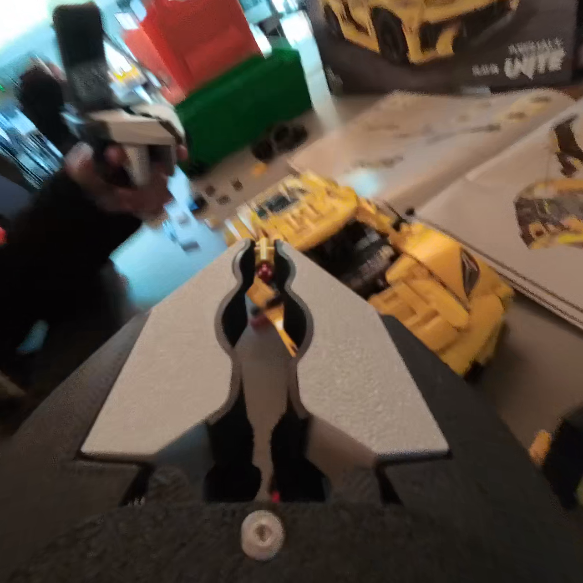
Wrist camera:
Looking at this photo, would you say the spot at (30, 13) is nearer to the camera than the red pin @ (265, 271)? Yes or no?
No
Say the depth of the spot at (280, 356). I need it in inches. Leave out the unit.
11.0
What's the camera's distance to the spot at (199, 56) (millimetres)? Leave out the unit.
1031
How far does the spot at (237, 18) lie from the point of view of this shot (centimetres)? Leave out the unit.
105.2
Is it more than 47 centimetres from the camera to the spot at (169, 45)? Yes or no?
Yes
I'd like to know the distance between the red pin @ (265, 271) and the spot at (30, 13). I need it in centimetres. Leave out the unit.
622.2
